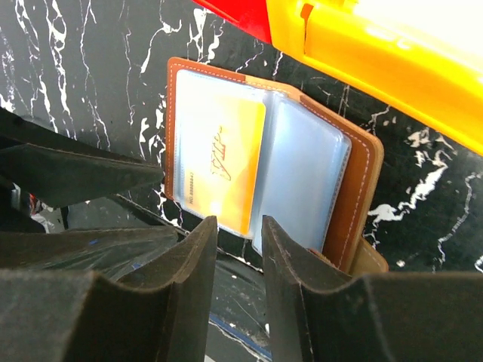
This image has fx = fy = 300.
Operator: How far must the jaws travel forward to reach the level of the credit card at 223,162 (m)?
Robot: 0.045 meters
Operator: Work out how far left or right the credit card at 223,162 is from the claw. Give it in m.
Robot: 0.010 meters left
